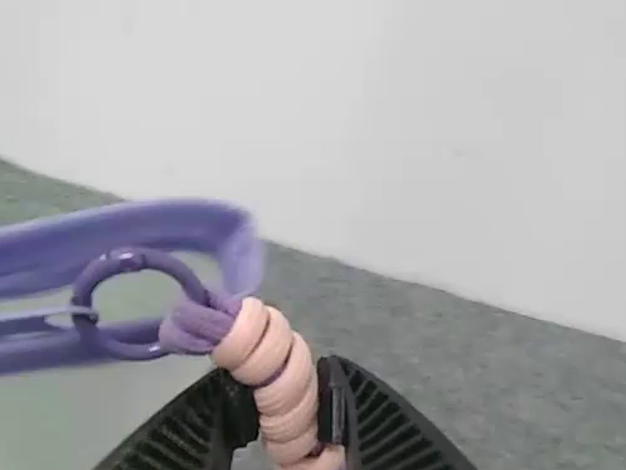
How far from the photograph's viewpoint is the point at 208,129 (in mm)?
491

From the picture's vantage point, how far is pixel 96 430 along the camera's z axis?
1.048ft

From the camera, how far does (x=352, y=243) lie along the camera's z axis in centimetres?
52.6

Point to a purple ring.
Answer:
[126,304]

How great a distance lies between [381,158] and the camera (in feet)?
1.591

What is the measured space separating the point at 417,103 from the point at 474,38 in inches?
2.48

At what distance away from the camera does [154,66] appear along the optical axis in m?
0.471

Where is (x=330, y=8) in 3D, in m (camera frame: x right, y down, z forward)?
(0.013, -0.170, 0.436)

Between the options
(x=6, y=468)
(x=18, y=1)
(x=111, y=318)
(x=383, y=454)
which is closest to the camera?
(x=383, y=454)

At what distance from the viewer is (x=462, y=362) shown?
1.456 feet

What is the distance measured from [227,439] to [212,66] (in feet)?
1.331

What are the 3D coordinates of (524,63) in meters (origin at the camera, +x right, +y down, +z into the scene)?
(0.162, -0.131, 0.436)

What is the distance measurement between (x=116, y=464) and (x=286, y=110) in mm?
412

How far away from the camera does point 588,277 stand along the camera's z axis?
1.678ft

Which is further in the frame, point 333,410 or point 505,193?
point 505,193

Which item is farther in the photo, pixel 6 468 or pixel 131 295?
pixel 131 295

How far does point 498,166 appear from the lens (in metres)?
0.476

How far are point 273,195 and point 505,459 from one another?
28.5cm
